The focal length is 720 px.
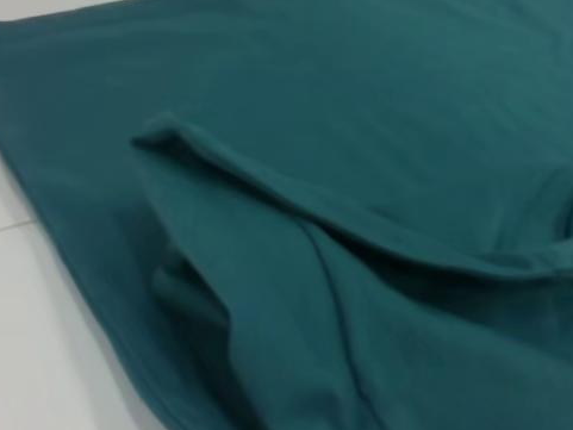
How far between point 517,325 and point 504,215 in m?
0.068

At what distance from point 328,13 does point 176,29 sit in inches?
4.03

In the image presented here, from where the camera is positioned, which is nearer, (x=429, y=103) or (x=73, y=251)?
(x=73, y=251)

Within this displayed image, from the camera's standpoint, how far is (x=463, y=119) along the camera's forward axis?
15.70 inches

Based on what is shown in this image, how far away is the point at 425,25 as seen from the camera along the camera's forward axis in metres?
0.485

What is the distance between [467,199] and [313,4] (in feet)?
0.699

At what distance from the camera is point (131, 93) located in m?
0.395

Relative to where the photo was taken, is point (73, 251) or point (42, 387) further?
point (73, 251)

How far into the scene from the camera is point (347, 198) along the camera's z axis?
0.330 metres

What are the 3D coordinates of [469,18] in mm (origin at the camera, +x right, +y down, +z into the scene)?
(124, -133, 498)

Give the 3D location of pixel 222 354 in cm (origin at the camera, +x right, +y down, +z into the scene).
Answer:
(-2.4, 5.1, 26.4)

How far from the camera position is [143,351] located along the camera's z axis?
0.860 ft

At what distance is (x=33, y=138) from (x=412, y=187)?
185 millimetres

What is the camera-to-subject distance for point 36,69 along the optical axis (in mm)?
404

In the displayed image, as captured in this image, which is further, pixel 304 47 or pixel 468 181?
pixel 304 47

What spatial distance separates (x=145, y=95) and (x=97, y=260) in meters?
0.129

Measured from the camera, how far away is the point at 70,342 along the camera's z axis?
0.869 ft

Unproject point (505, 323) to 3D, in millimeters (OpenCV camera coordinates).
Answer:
(87, 43, 287)

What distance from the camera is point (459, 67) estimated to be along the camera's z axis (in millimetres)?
444

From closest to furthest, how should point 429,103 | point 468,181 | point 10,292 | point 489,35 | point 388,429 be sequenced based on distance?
point 388,429 < point 10,292 < point 468,181 < point 429,103 < point 489,35

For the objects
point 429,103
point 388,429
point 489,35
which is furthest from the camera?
point 489,35

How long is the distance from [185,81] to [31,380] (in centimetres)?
20.8

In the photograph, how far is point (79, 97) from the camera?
388 millimetres
